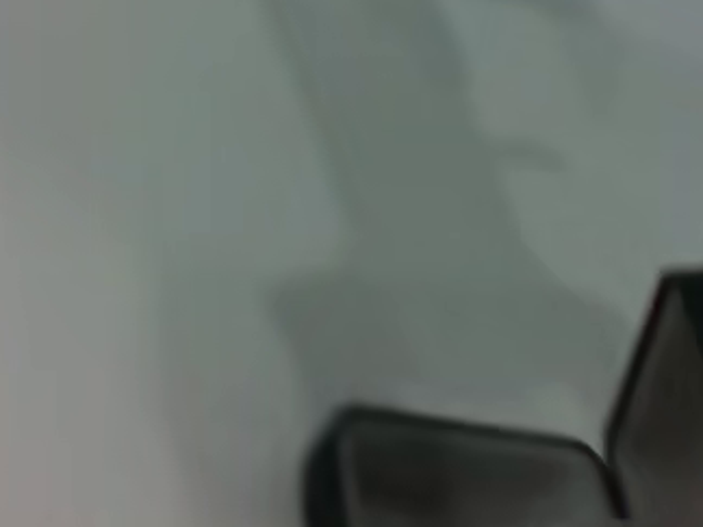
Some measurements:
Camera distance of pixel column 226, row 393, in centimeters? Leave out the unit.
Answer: 24.6
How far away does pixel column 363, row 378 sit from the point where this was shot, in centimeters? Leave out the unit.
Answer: 26.4
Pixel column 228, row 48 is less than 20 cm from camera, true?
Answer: No.
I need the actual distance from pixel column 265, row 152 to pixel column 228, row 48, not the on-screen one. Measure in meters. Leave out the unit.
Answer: 0.030
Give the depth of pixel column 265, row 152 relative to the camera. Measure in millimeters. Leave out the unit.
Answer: 286
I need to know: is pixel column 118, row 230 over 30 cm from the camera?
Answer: No.
